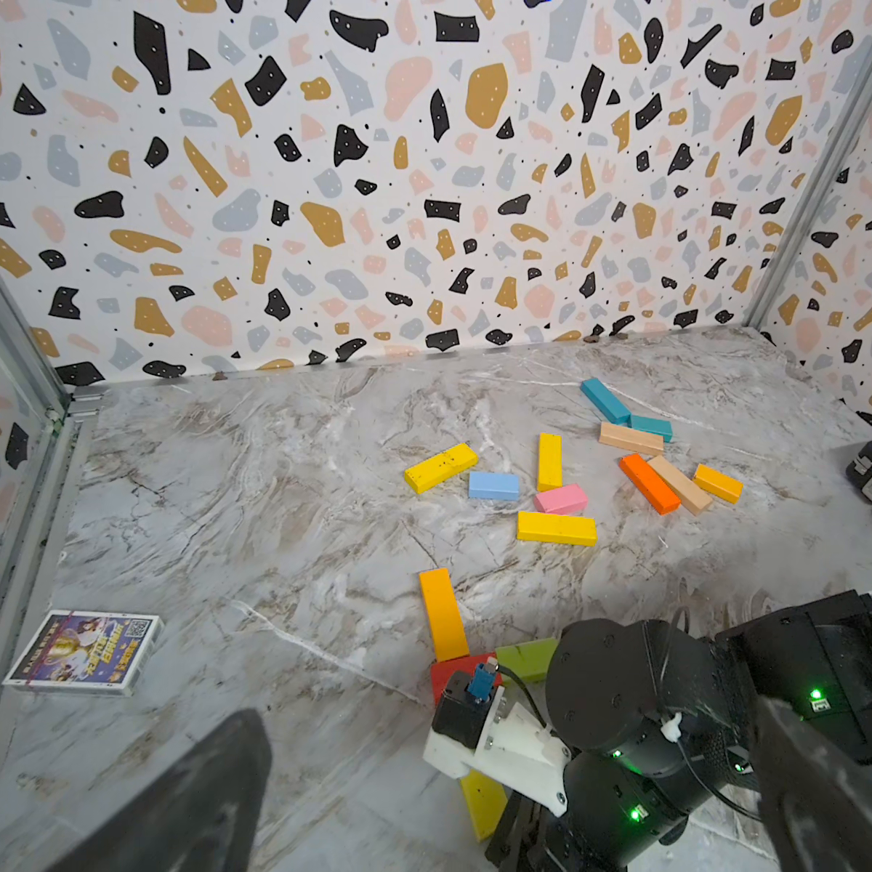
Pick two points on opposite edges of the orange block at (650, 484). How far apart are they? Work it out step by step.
Real size ≈ 8.8 cm
Endpoints: (627, 456), (673, 511)
Size in the image = √((673 − 627)² + (511 − 456)²) = 72 px
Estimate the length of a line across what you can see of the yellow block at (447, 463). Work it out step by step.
Real size ≈ 9.0 cm
Endpoints: (409, 483), (473, 451)
Size in the image = √((473 − 409)² + (483 − 451)²) = 72 px
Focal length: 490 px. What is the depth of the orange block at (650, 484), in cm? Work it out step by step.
Distance = focal length × real size ÷ size in the image = 490 × 8.8 ÷ 72 = 59.9 cm
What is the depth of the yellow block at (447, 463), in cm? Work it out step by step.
Distance = focal length × real size ÷ size in the image = 490 × 9.0 ÷ 72 = 61.2 cm
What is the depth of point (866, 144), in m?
0.816
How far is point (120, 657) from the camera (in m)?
0.405
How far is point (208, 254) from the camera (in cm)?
60.5
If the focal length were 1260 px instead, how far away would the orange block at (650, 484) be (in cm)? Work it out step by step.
Distance = focal length × real size ÷ size in the image = 1260 × 8.8 ÷ 72 = 154.0 cm
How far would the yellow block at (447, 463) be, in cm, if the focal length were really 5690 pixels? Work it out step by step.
Distance = focal length × real size ÷ size in the image = 5690 × 9.0 ÷ 72 = 711.2 cm
